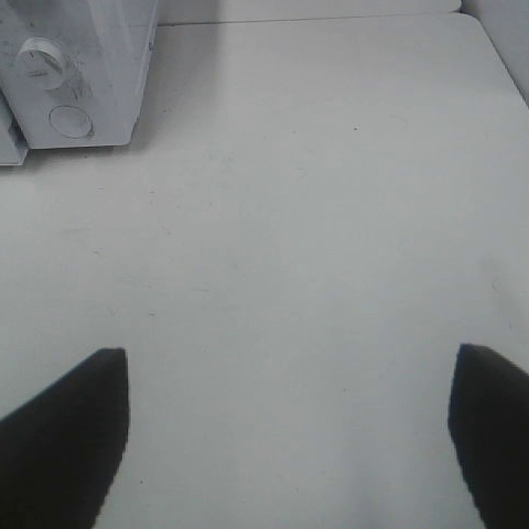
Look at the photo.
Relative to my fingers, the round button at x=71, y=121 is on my left.
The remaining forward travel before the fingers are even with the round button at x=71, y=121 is 400 mm.
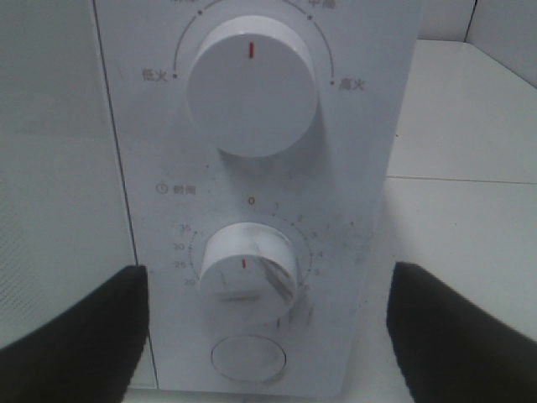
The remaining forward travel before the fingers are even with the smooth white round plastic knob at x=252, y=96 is 15 mm.
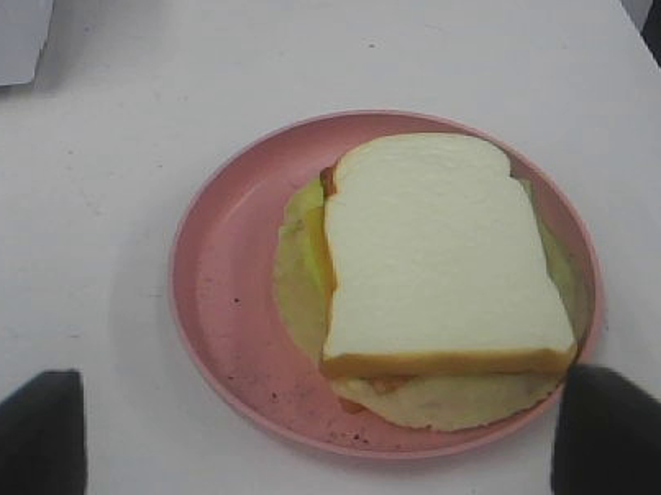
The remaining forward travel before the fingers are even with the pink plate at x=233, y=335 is 256 mm.
